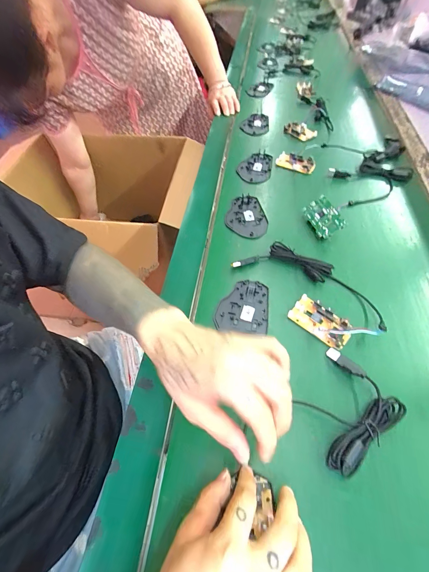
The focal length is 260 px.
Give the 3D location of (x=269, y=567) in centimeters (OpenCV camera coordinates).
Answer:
(3.8, 19.4, 18.1)

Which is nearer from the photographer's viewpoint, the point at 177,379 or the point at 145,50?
the point at 177,379

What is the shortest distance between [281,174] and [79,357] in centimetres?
53.7

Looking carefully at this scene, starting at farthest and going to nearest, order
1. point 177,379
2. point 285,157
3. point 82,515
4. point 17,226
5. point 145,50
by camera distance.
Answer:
1. point 145,50
2. point 285,157
3. point 82,515
4. point 17,226
5. point 177,379

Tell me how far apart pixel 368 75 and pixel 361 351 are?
1031 mm

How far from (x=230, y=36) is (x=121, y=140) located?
6.294ft

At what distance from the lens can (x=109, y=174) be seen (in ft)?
3.34

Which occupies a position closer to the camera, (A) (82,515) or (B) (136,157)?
(A) (82,515)

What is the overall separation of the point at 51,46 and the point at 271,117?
61.6cm

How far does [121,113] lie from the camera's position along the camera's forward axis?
100.1 centimetres

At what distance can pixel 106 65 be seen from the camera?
2.397 ft

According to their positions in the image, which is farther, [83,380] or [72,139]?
[72,139]

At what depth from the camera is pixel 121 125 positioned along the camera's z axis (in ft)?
3.45

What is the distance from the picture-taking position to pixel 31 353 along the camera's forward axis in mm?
265

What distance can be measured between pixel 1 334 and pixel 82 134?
3.080ft

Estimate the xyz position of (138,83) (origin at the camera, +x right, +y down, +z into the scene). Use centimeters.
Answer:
(-25.8, -68.4, 88.4)

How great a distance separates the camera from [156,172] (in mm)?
960

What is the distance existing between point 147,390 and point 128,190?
93.0 centimetres

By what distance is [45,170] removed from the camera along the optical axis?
39.47 inches

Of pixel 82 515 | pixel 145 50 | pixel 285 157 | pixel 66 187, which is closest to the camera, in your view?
pixel 82 515

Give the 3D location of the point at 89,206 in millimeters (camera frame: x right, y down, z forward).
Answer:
(-507, -324, 1064)

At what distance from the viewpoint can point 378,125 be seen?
835mm

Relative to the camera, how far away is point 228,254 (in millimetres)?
436
